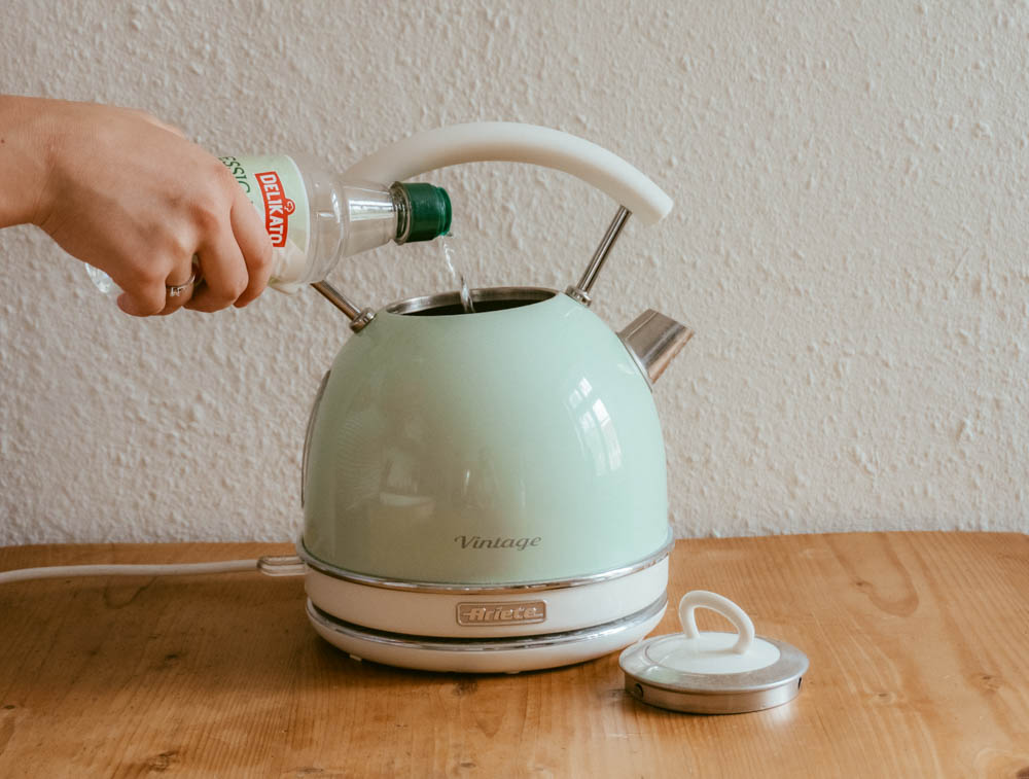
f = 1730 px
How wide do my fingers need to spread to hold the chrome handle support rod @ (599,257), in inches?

~0.3 in

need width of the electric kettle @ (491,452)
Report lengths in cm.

~16.9 cm

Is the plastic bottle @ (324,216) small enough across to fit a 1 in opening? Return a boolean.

false

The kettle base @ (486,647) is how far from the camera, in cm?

~81.7 cm

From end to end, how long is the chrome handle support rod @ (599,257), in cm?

~5.4 cm

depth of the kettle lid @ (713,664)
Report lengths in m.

~0.805 m

